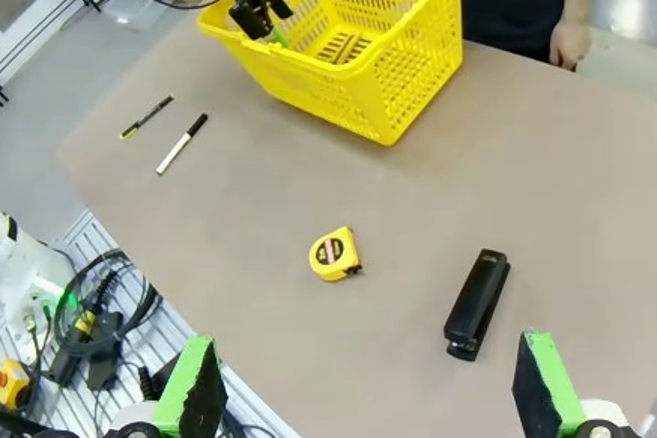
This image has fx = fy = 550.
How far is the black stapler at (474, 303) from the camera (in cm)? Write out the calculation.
Physical span ≈ 11.9 cm
Edge pixels: (455, 355), (494, 251)
Span in the image = sqrt((494 - 455)^2 + (355 - 251)^2) = 111 px
Depth = focal length * physical span / span in the image = 550 * 11.9 / 111 = 59.0 cm
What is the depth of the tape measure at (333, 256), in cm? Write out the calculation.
Physical span ≈ 5.7 cm
Edge pixels: (312, 266), (355, 247)
Span in the image = sqrt((355 - 312)^2 + (266 - 247)^2) = 47 px
Depth = focal length * physical span / span in the image = 550 * 5.7 / 47 = 66.7 cm
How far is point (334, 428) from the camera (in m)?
0.55
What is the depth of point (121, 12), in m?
3.29
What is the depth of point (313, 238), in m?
0.71
